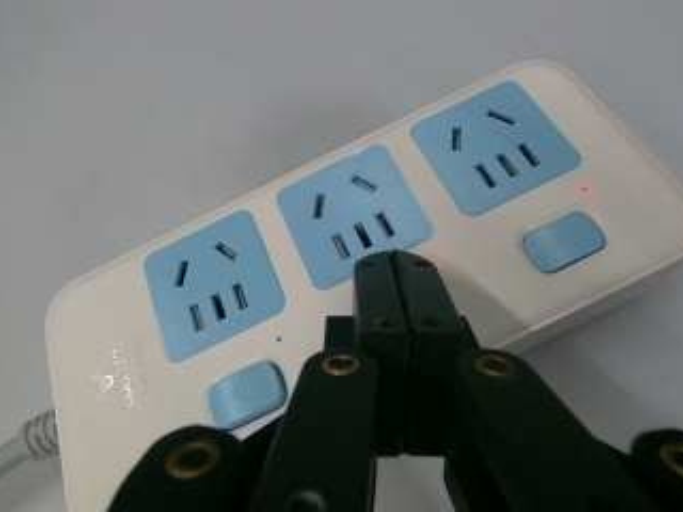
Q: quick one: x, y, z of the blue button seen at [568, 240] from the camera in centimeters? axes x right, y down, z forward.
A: (5.5, -0.4, 11.2)
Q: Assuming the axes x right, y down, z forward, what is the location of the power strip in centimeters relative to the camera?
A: (4.3, -1.8, 12.0)
